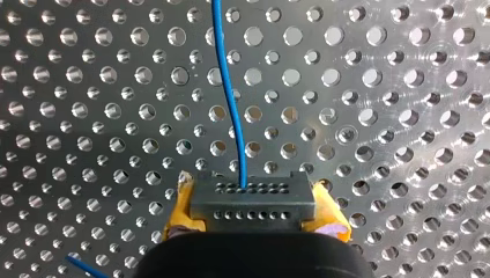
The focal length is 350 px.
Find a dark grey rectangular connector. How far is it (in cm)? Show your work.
Position in the image: (267, 206)
Edge pixels: (191, 202), (313, 201)
Apparent size = sqrt((313 - 191)^2 + (202 - 201)^2) = 122 px
Actual size: about 4.5 cm
Distance = focal length * actual size / apparent size = 350 * 4.5 / 122 = 12.9 cm
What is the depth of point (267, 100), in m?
0.187
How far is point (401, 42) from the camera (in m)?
0.170
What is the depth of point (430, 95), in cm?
17.8
